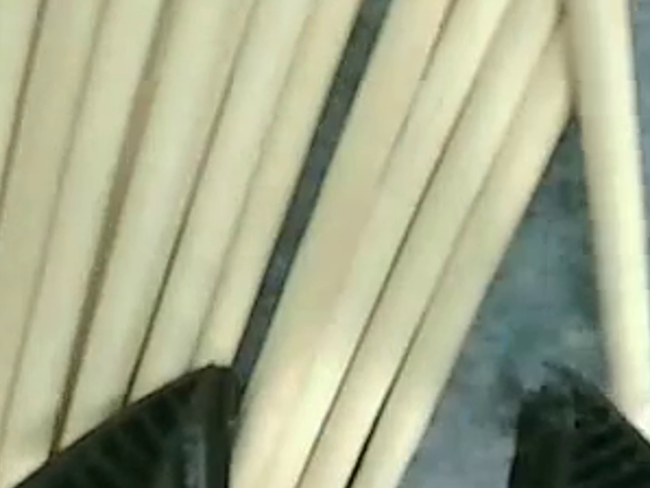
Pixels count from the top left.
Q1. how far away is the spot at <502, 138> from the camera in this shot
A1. 11.0 cm.

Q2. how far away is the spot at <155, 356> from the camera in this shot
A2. 11.9 cm.

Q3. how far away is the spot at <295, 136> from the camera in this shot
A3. 10.9 cm.

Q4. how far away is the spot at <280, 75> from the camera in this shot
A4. 10.6 cm.

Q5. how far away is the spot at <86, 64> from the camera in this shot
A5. 10.6 cm.

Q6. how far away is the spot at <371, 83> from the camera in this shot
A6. 10.7 cm.

